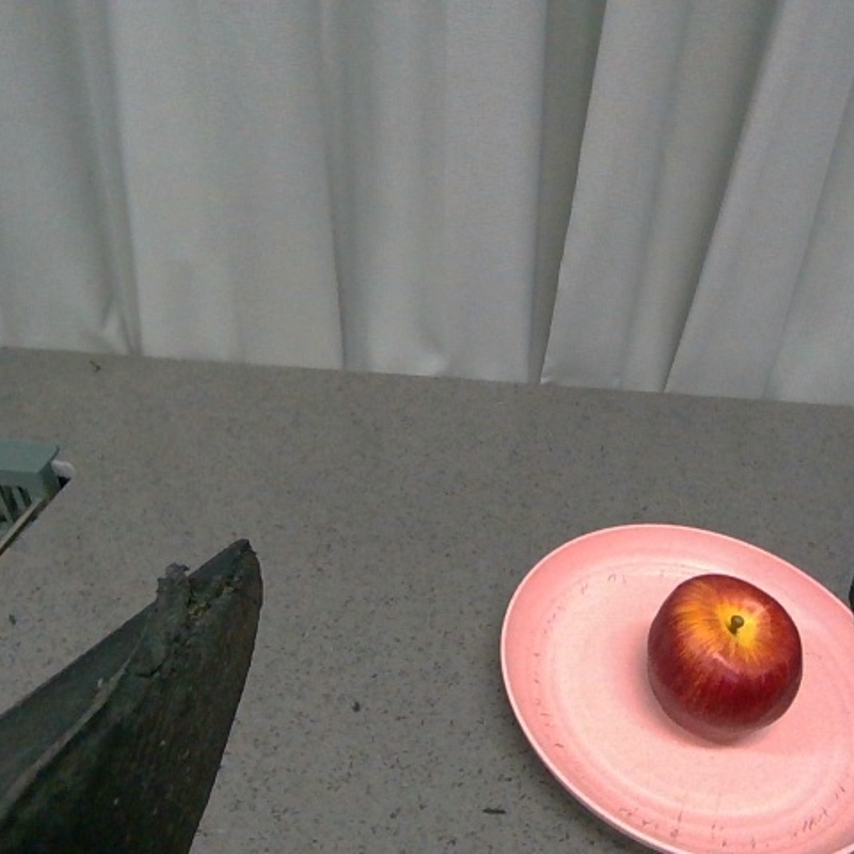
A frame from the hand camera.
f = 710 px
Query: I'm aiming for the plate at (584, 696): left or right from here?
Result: Right.
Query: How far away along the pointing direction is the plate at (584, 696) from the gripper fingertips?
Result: ~0.198 m.
